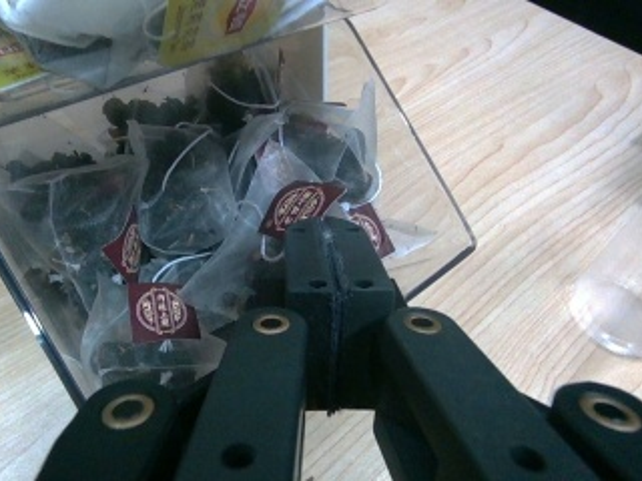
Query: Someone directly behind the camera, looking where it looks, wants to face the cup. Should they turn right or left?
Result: right
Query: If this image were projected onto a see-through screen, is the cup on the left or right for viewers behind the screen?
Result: left
